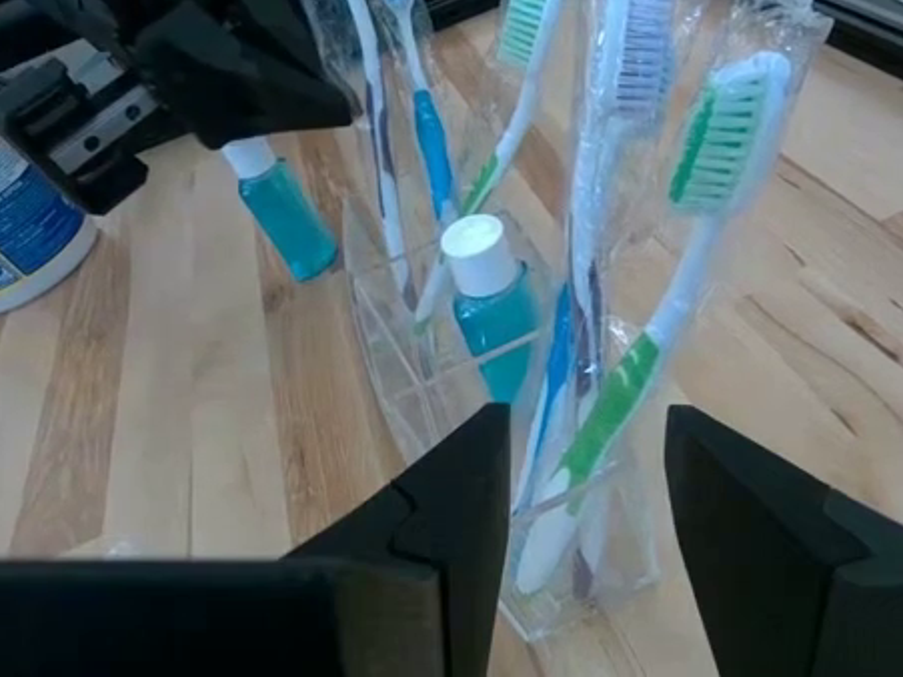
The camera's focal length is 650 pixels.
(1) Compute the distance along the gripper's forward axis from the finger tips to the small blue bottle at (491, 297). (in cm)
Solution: 13 cm.
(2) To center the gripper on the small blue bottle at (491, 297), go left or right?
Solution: Left.
